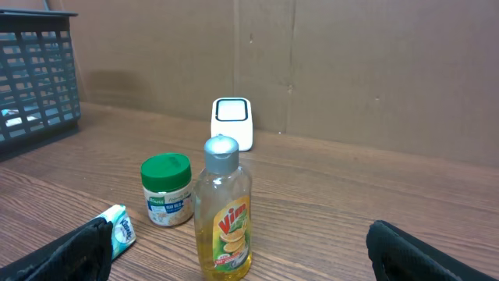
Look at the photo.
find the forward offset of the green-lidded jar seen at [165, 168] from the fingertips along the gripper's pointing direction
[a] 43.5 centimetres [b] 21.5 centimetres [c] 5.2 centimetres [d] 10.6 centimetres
b
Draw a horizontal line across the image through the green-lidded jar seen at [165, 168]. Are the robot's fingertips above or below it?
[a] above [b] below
b
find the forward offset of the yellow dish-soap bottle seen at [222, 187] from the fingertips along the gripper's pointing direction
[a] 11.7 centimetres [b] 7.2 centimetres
a
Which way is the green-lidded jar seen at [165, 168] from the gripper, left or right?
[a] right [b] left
b
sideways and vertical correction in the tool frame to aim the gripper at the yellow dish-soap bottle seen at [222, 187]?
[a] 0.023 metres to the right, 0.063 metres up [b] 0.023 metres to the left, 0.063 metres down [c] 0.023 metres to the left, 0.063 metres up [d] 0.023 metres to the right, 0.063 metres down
b
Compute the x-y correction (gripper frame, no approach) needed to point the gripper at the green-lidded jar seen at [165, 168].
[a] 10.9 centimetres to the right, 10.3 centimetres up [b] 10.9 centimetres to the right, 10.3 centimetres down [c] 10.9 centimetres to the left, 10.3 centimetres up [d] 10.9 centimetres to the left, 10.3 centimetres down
d
